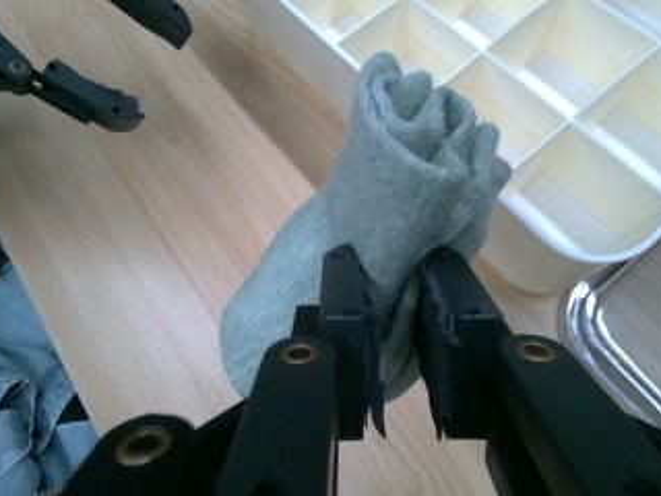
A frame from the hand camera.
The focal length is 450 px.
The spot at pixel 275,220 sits 268 mm from the camera.
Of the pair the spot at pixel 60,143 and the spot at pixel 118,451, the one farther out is the spot at pixel 60,143.
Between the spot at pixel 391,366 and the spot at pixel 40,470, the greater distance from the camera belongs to the spot at pixel 40,470.
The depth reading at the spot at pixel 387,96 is 81 mm.
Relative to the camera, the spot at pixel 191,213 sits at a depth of 279 mm.
